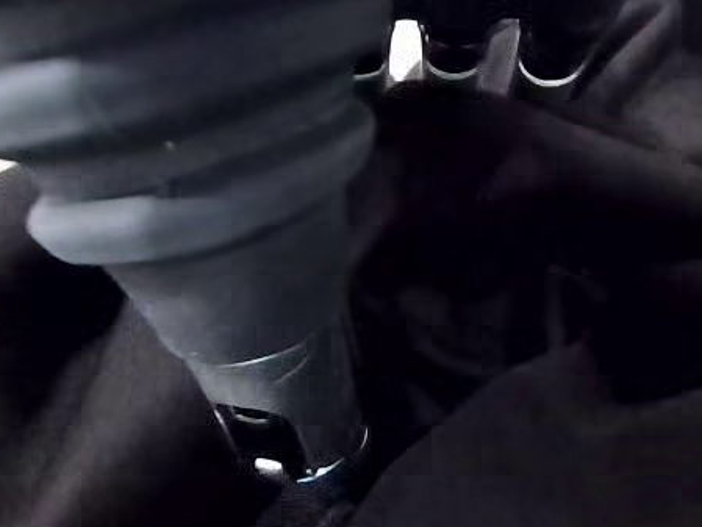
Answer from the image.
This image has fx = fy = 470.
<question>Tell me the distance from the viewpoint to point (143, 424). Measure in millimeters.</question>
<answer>About 79 millimeters from the camera.</answer>
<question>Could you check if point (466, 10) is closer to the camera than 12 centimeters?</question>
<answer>yes</answer>
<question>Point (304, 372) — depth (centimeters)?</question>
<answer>I'd say 6.4 centimeters.</answer>
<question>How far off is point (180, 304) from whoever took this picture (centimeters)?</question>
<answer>I'd say 5.7 centimeters.</answer>
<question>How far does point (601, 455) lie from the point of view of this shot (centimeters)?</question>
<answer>Close to 6.6 centimeters.</answer>
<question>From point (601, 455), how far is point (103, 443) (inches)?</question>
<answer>It comes to 3.0 inches.</answer>
